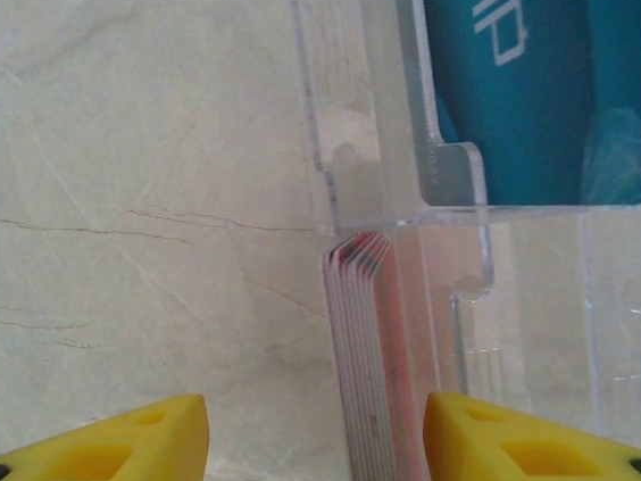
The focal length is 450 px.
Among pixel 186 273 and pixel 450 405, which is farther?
pixel 186 273

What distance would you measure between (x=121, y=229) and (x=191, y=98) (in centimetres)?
4.4

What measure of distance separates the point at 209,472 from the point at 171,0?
0.142 metres

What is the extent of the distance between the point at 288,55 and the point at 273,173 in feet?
0.108

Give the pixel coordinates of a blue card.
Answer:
(541, 75)

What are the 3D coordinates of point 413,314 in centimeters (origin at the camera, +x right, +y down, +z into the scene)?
(2.6, 2.1, 12.8)

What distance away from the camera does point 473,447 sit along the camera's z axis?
0.068 metres

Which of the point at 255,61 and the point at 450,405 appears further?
the point at 255,61

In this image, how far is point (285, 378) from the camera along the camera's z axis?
0.134 metres

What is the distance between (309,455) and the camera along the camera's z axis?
13.7 cm

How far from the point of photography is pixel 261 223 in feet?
0.426

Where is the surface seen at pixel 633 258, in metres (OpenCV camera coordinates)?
(0.088, 0.005, 0.127)

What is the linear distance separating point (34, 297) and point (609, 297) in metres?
0.171

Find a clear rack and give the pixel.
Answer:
(449,189)

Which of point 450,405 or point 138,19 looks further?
point 138,19

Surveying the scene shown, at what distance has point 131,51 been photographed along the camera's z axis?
0.126 meters

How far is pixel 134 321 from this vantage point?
0.134 m

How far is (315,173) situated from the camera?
0.128m

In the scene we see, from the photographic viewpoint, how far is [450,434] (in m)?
0.077
